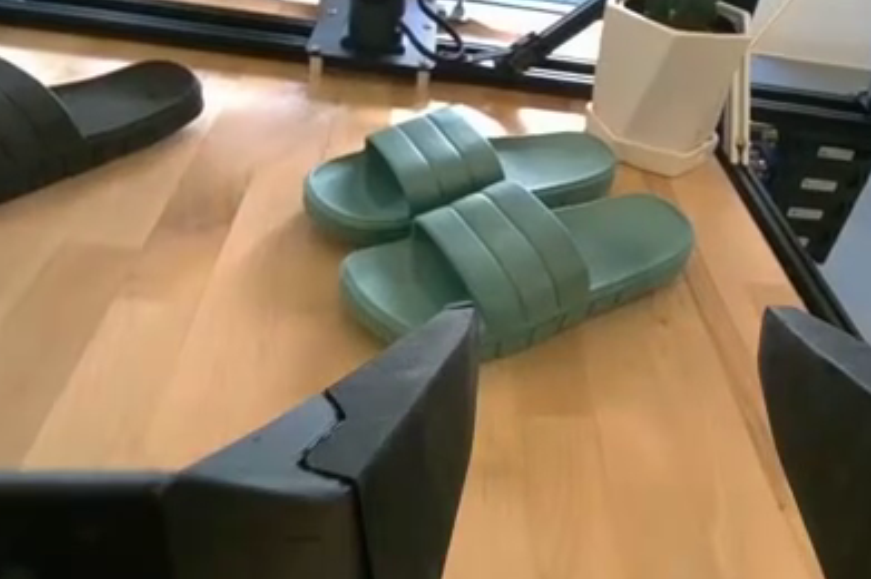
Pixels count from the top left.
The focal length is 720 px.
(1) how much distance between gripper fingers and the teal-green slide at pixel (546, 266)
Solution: Around 32.0 cm, I'd say.
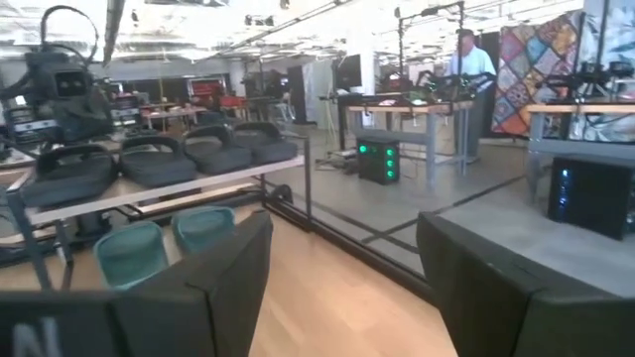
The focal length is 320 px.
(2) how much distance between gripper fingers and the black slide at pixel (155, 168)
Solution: Around 44.2 cm, I'd say.
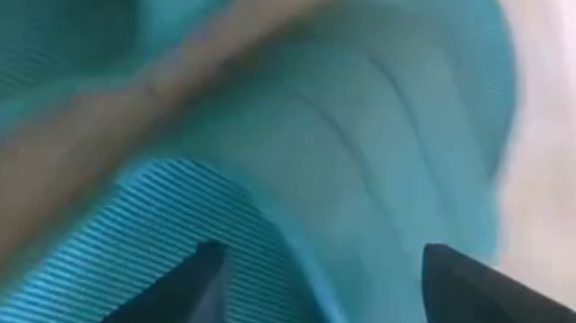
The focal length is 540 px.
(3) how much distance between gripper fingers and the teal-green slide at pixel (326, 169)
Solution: Around 3.8 cm, I'd say.
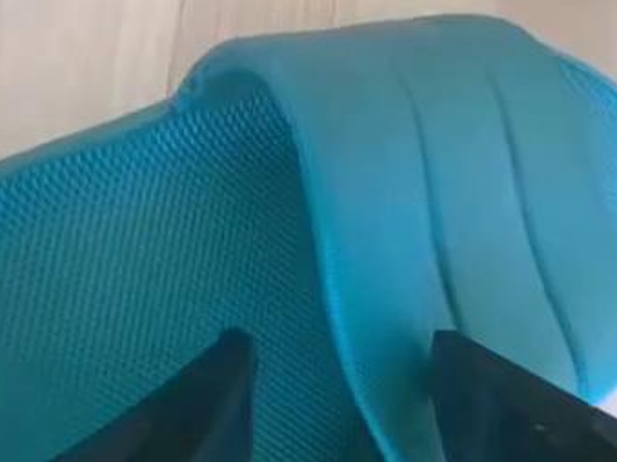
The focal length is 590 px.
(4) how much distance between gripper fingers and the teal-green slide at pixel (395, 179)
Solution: Around 3.6 cm, I'd say.
